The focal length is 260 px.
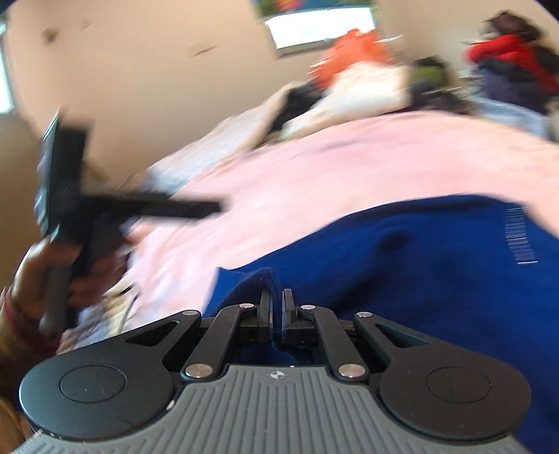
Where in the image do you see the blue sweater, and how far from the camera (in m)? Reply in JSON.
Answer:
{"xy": [419, 262], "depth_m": 0.264}

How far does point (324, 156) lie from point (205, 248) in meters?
0.36

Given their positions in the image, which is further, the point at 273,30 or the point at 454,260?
the point at 273,30

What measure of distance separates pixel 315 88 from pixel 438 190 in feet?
2.77

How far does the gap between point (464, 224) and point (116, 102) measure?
7.810 feet

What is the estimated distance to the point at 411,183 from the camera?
411mm

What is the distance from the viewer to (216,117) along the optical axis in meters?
1.99

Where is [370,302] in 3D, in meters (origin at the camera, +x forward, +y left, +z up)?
(0.250, -0.096, -0.071)

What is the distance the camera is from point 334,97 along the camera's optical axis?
0.81 metres

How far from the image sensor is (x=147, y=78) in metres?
1.67

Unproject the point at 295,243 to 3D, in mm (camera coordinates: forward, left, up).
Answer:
(359, -25, -13)

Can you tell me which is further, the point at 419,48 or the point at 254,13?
the point at 419,48

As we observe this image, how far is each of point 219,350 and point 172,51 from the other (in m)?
2.31

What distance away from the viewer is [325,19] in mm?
1747

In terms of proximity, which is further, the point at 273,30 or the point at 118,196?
the point at 273,30

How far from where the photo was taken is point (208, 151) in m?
1.01

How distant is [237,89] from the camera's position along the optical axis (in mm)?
1918

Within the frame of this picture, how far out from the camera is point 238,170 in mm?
711
